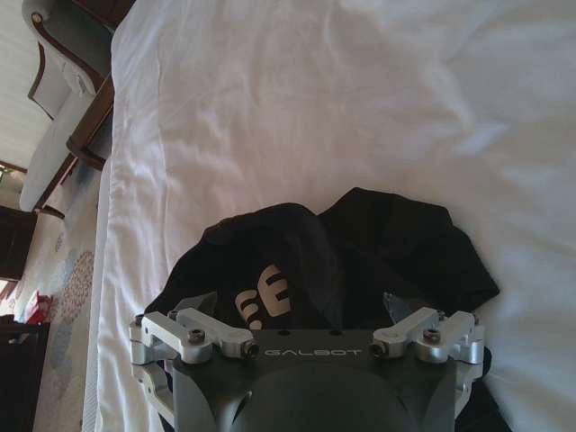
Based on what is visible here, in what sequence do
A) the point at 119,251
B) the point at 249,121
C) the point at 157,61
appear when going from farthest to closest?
1. the point at 157,61
2. the point at 119,251
3. the point at 249,121

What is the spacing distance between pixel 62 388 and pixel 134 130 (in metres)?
2.283

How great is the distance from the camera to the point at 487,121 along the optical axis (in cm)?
27.4

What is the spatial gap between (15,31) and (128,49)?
264.4 cm

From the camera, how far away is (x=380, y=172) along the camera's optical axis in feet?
1.071

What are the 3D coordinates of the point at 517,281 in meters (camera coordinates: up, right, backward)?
(-0.041, 0.154, -0.231)

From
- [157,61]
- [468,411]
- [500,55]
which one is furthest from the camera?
[157,61]

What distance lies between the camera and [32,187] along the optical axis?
318.4 centimetres

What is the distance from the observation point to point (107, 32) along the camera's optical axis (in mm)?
2903

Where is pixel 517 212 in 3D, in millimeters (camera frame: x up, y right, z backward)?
(4, 162, -243)

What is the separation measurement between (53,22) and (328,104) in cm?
279.5

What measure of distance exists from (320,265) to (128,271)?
0.469m

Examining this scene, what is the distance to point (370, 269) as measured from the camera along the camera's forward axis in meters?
0.267

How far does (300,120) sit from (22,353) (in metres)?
3.335

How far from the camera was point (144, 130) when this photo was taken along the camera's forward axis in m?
0.769

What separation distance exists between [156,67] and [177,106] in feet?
0.779

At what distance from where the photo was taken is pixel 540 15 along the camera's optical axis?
27.0 cm

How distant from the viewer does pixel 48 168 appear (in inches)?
120.38

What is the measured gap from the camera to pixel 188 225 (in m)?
0.507

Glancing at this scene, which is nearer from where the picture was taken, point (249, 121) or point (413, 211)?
point (413, 211)

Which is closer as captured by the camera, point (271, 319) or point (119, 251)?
point (271, 319)

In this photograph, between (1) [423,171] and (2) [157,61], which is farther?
(2) [157,61]

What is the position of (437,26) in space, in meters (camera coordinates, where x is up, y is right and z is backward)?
(0.181, 0.145, -0.330)
